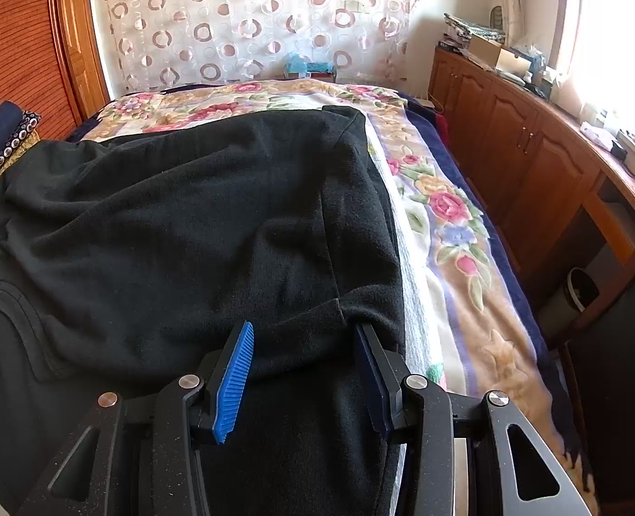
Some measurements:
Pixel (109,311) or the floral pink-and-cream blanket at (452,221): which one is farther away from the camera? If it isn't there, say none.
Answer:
The floral pink-and-cream blanket at (452,221).
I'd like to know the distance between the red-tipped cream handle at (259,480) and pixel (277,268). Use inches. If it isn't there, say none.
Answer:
none
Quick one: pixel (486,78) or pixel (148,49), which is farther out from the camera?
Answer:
Pixel (148,49).
